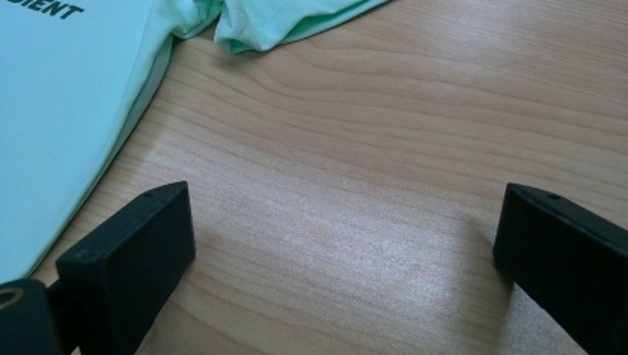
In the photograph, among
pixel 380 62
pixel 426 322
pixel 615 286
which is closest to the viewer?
pixel 615 286

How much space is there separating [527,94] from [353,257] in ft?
0.311

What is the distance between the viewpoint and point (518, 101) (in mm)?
124

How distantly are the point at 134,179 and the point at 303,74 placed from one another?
73 millimetres

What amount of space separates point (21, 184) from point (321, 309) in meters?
0.107

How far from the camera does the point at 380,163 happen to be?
0.369ft

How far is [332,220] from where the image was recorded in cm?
10.3

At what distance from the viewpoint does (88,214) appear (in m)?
0.106

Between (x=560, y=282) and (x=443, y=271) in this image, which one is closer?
(x=560, y=282)

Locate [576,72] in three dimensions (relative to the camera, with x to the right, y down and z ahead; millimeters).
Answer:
(105, -42, 130)

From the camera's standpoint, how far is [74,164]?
0.366 ft

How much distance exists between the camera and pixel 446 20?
145mm

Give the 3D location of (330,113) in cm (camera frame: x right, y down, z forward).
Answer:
(0.6, -2.4, 12.2)

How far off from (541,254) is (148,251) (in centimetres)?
8.3

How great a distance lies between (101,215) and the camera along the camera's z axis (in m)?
0.105

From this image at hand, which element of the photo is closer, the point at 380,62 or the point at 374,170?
the point at 374,170

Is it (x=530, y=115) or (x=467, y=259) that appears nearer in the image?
(x=467, y=259)

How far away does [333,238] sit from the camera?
10.1cm

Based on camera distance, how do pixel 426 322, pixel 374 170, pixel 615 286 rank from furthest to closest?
pixel 374 170 > pixel 426 322 > pixel 615 286

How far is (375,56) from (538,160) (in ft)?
0.236

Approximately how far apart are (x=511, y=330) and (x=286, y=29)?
13.1cm

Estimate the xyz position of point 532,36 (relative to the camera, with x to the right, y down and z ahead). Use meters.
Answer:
(0.094, -0.061, 0.140)

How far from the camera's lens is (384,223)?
10.3 centimetres
